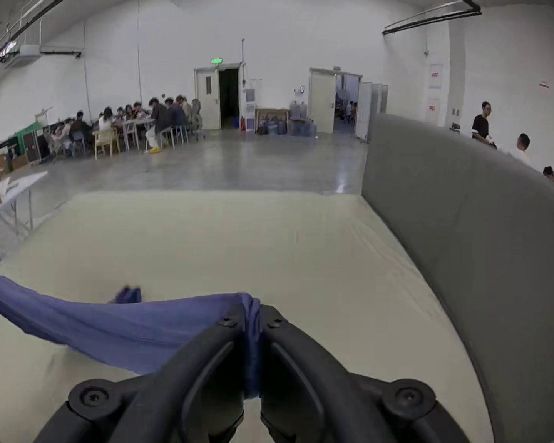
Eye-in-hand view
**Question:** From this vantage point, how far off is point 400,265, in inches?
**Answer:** The camera is 29.7in from point 400,265.

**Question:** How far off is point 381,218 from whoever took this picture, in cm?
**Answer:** 105.3cm from the camera.

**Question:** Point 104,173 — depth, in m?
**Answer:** Around 3.088m.

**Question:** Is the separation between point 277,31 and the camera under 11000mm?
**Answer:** yes

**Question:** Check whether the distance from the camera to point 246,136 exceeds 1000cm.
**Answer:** no

